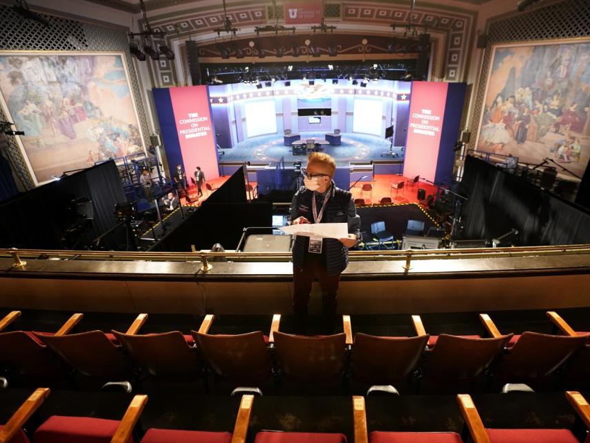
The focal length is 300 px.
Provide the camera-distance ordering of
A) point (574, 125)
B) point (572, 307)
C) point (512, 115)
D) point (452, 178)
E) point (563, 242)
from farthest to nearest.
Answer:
point (452, 178)
point (512, 115)
point (574, 125)
point (563, 242)
point (572, 307)

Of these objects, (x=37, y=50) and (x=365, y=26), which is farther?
(x=365, y=26)

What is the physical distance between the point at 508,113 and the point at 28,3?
1450 cm

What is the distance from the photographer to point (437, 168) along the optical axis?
39.6 ft

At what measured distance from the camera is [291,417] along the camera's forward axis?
208 centimetres

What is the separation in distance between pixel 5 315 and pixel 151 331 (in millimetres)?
1797

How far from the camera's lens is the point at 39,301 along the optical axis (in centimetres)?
332

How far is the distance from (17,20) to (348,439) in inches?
476

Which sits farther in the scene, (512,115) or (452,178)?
(452,178)

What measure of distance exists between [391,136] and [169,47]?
36.7ft

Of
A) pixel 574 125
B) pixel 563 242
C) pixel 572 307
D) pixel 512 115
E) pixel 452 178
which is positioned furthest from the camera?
pixel 452 178

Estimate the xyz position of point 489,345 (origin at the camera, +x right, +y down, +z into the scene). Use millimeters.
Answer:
(1283, 817, 1946)

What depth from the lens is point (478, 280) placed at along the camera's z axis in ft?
9.16

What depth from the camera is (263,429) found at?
6.66 ft

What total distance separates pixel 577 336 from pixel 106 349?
3210mm

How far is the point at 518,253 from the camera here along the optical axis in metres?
2.97

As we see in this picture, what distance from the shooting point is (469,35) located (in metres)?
10.5

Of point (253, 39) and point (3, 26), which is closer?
point (3, 26)

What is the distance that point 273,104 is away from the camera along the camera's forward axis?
20.9 metres

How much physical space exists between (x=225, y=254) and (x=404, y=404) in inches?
73.4

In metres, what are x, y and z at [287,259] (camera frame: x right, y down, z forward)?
(-0.07, 0.36, 2.92)

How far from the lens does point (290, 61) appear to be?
12.7 m

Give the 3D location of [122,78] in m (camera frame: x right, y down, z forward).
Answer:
(-6.05, -5.03, 11.02)
